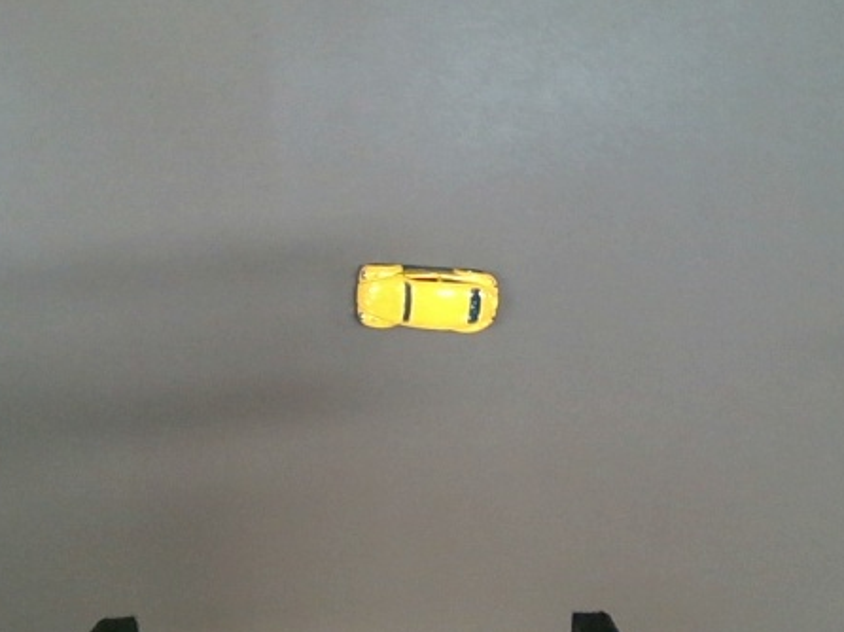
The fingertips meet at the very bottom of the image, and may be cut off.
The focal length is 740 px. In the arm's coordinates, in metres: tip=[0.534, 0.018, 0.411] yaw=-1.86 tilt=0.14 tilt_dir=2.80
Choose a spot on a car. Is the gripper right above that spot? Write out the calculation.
Car: at (426, 299)
Where the gripper would land: (391, 303)
Gap right in the picture ≈ 0.026 m
Gap up in the picture ≈ 0.003 m
Picture right, in the arm's axes = (cos(yaw), sin(yaw)) = (cos(-1.86), sin(-1.86)) = (-0.285, -0.958)
Picture up, in the arm's axes = (-sin(yaw), cos(yaw)) = (0.958, -0.285)
Move = gap right × picture right + gap up × picture up = 0.026 × (-0.285, -0.958) + 0.003 × (0.958, -0.285) = (-0.005, -0.026) m
New position = tip + move = (0.534, 0.018) + (-0.005, -0.026) = (0.529, -0.008) m
Distance to move = √((-0.005)² + (-0.026)²) = 0.026 m
Lined up (within 0.02 m)? 0.026 ≥ 0.02, so no
